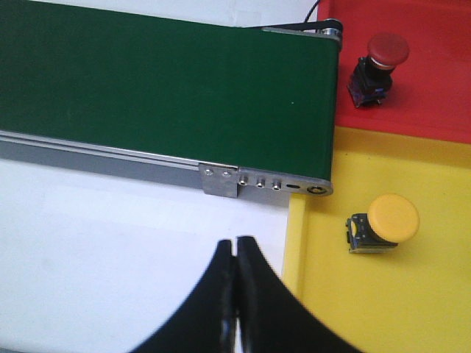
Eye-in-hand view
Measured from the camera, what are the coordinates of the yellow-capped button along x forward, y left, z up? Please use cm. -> (27.5, -12.1, -3.7)
